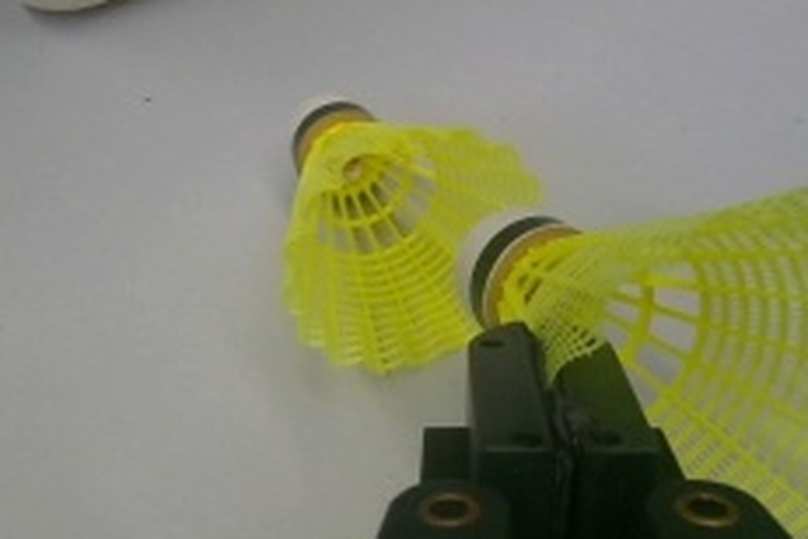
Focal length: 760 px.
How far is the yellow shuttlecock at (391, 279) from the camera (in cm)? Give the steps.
True size ≈ 6.4 cm
Endpoints: (371, 370), (426, 127)
Apparent size = √((426 − 371)² + (370 − 127)²) = 249 px
Distance from the camera = focal length × true size / apparent size = 760 × 6.4 / 249 = 19.5 cm
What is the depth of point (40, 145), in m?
0.242
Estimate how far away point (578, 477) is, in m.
0.082
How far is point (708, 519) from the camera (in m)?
0.073
